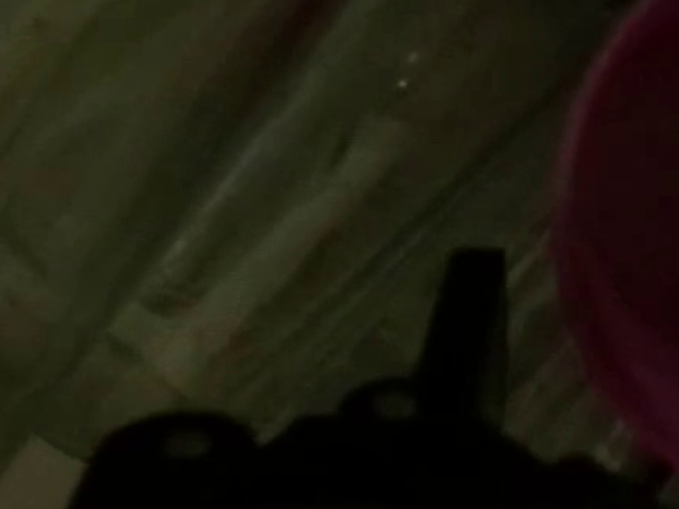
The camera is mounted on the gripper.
### depth from camera for the surface at <307, 158>
Options: 778 millimeters | 226 millimeters | 420 millimeters
226 millimeters

### Depth comparison between the surface at <557, 374> and the surface at <477, 10>: which is farther?
Options: the surface at <477, 10> | the surface at <557, 374>
the surface at <557, 374>

### i need the depth for the surface at <412, 158>
Options: 154 millimeters | 377 millimeters | 241 millimeters
241 millimeters

### closest to cam between the surface at <89, 417> and the surface at <441, 196>?
Options: the surface at <89, 417> | the surface at <441, 196>
the surface at <89, 417>

### Report the depth value at the surface at <226, 334>.
Options: 230 millimeters | 122 millimeters | 65 millimeters
230 millimeters

